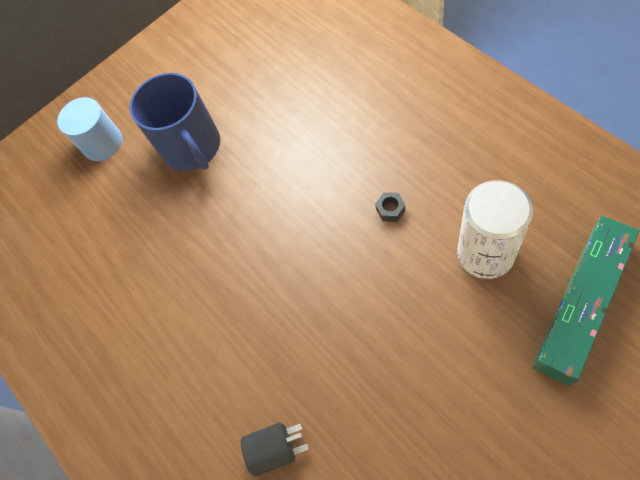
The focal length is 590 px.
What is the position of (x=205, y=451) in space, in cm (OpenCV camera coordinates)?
(-12.7, 23.4, 65.0)

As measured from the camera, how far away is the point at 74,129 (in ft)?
2.557

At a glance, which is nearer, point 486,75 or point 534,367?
point 534,367

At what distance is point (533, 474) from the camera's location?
592 mm

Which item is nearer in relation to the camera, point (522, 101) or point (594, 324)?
point (594, 324)

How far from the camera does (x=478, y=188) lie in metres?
0.595

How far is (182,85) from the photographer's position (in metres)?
0.766

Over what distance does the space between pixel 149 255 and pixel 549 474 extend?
20.85 inches

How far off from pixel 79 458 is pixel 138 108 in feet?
1.410

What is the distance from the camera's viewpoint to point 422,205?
0.732 metres

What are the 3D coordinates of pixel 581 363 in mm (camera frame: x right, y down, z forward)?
(265, 125, 594)

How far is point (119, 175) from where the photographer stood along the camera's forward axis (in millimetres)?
820

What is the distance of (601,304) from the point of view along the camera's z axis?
61.5 centimetres

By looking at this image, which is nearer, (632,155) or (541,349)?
(541,349)

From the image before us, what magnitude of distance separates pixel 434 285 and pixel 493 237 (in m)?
0.131

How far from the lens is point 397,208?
71.6 cm

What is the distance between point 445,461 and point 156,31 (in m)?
0.748
